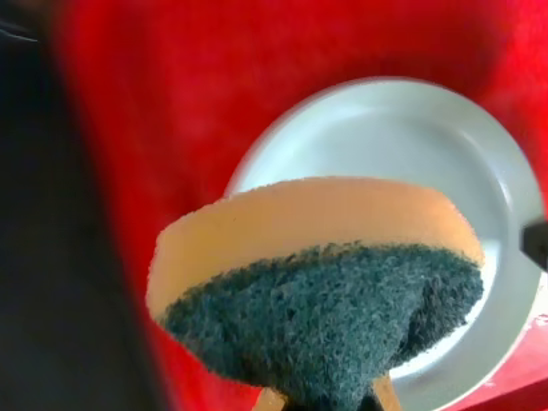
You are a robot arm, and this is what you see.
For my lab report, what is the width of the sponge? Approx. 0.045 meters
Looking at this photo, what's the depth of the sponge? Approx. 0.065 meters
